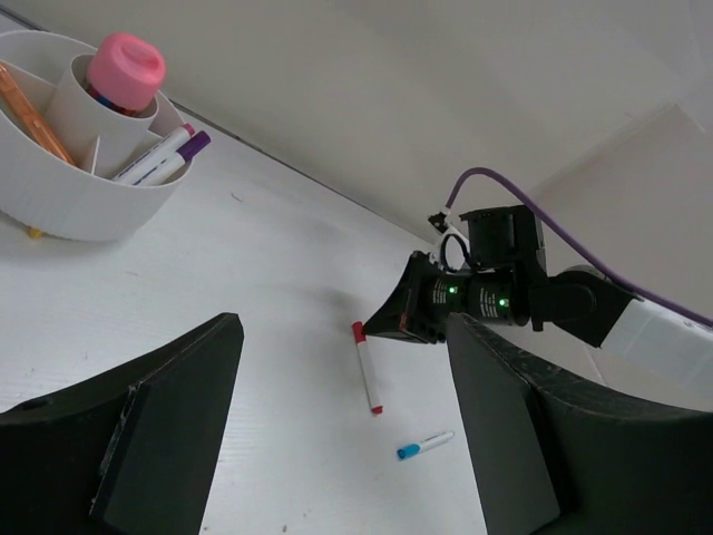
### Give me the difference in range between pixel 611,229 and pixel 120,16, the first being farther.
35.1 cm.

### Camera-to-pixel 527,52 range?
64.1 cm.

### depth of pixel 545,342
88.3 cm.

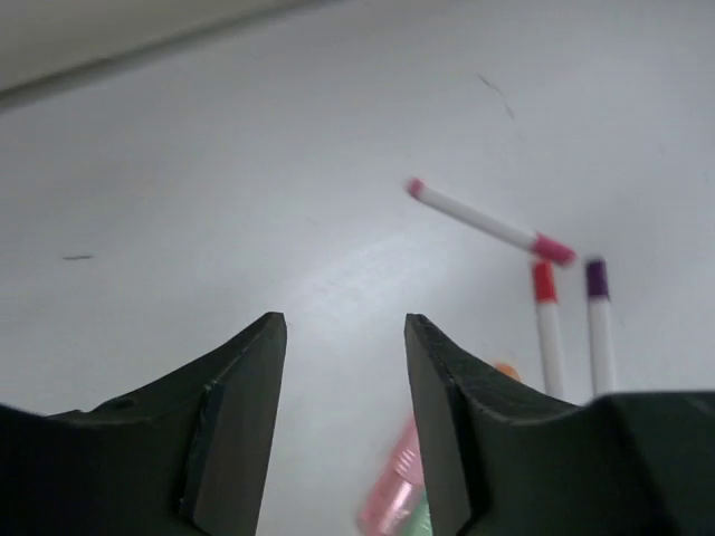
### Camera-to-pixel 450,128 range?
31.9 cm.

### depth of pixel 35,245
26.5 cm.

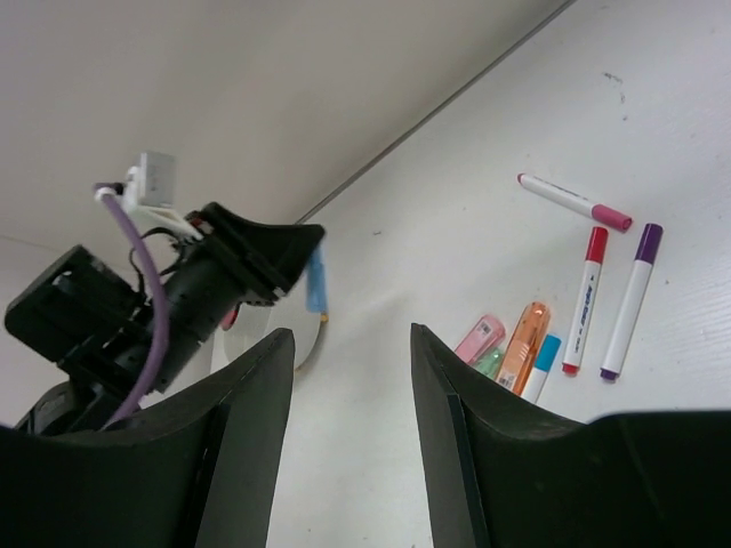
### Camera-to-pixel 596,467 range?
3.7 cm.

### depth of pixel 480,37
54.0 cm.

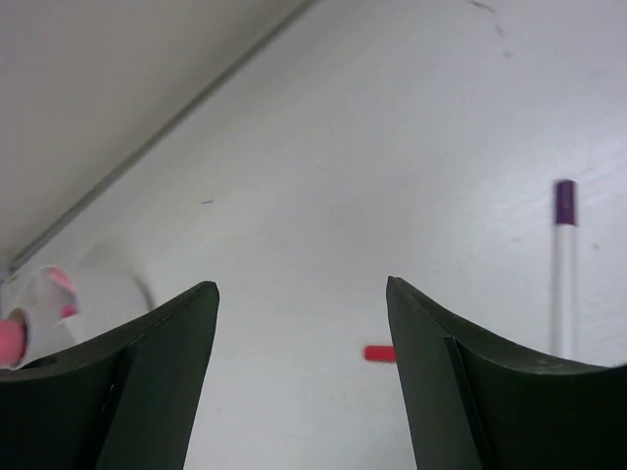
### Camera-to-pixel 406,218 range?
31.6 cm.

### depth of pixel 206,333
13.2 cm.

